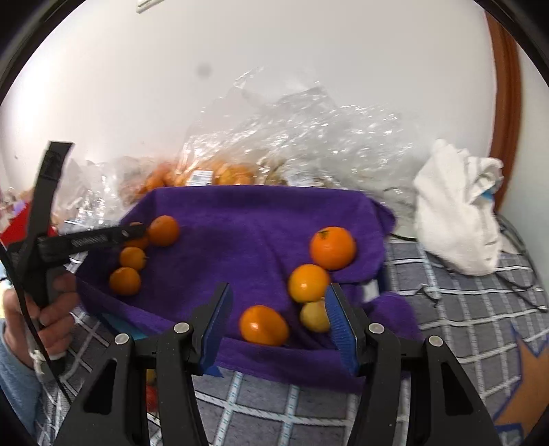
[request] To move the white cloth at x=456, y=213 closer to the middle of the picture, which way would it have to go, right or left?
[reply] Left.
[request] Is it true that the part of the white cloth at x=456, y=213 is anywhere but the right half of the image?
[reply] No.
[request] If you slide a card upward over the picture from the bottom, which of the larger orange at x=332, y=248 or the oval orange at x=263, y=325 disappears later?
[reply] The larger orange.
